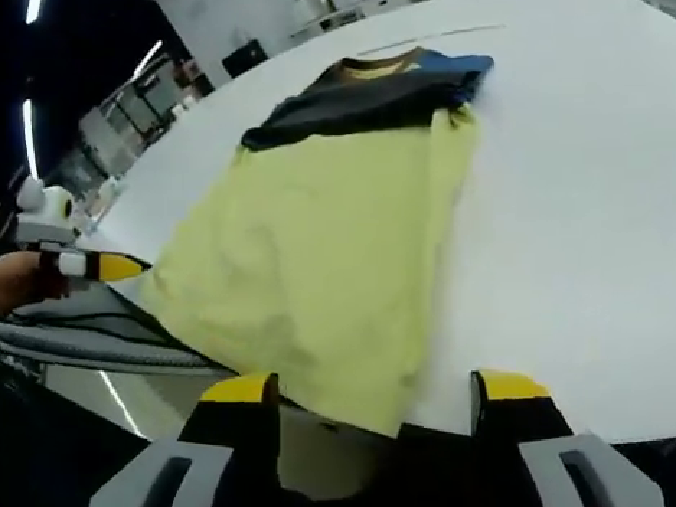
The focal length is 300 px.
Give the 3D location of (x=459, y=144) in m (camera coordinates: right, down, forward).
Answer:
(0.089, -0.082, 0.205)

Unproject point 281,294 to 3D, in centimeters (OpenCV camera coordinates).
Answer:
(-3.6, 2.6, 18.9)

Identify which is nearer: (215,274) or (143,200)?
(215,274)

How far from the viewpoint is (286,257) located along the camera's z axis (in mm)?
210

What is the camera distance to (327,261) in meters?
0.187

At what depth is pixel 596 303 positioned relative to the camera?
0.097 meters

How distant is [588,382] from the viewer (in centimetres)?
8.1

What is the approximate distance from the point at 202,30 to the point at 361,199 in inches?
137.00

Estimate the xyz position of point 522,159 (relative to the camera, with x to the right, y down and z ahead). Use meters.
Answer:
(0.122, -0.063, 0.170)

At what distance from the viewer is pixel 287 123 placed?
351 mm

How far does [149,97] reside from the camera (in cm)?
520.9

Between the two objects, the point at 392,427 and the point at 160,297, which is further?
the point at 160,297

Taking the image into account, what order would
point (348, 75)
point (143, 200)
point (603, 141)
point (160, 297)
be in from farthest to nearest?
point (143, 200)
point (348, 75)
point (160, 297)
point (603, 141)

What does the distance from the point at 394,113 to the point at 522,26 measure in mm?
340

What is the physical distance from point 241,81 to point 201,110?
0.734 feet

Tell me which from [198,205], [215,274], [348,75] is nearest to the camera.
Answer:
[215,274]

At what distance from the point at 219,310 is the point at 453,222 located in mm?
175

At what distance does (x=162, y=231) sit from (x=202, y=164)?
0.557 ft

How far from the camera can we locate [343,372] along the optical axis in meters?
0.135

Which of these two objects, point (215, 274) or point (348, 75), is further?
point (348, 75)

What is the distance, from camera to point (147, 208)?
56.8cm

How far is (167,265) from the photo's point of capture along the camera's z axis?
1.006ft

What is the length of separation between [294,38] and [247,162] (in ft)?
9.575
